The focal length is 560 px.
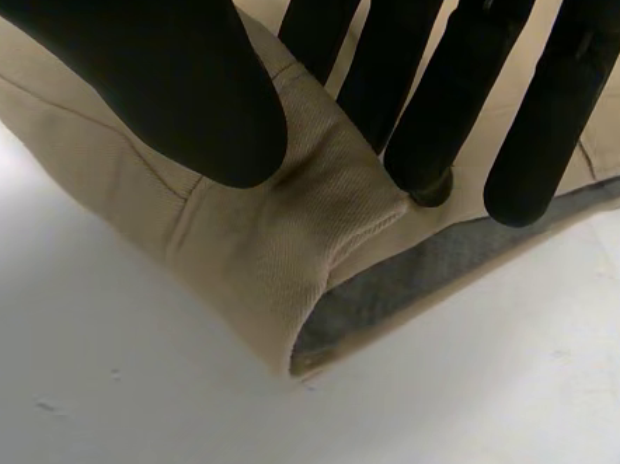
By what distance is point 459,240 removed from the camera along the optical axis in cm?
19.4

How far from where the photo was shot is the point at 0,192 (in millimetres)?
148

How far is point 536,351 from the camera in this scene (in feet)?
0.64

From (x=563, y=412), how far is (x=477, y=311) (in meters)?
0.05

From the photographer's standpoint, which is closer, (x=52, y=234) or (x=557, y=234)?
(x=52, y=234)

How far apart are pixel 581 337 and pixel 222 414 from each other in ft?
0.44

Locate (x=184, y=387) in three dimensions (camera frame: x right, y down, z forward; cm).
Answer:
(-3.3, 4.2, 15.2)

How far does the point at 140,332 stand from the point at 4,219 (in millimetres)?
46

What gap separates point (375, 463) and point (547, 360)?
0.247ft

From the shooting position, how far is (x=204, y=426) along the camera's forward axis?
0.498 feet

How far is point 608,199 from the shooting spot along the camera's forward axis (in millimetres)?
227

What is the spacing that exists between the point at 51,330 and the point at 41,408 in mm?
19

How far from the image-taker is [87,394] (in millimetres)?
145

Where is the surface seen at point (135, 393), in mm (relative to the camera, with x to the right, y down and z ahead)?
(-45, 42, 148)

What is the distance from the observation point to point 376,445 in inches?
6.56

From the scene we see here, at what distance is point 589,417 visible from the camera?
0.640ft

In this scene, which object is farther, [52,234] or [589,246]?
[589,246]

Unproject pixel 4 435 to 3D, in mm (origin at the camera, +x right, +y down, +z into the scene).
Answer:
(-73, 49, 138)

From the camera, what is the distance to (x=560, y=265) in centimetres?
21.0

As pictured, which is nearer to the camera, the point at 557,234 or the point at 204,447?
the point at 204,447

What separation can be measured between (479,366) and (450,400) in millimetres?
16
